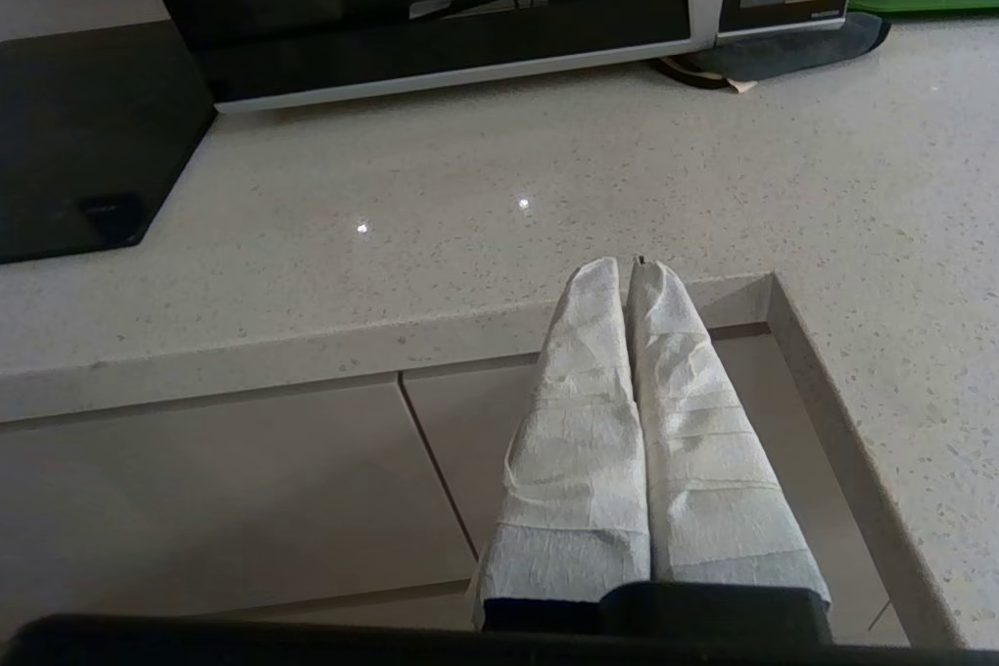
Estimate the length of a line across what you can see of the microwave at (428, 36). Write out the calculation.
True size ≈ 40.8 cm
Endpoints: (182, 36), (753, 36)
Size in the image = 753 − 182 = 571 px
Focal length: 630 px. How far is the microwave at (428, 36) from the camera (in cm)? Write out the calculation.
Depth = focal length × true size / size in the image = 630 × 40.8 / 571 = 45.0 cm
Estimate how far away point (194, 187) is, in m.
0.471
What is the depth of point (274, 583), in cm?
48.6
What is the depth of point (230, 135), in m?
0.513
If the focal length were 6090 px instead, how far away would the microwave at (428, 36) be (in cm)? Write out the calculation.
Depth = focal length × true size / size in the image = 6090 × 40.8 / 571 = 435.2 cm
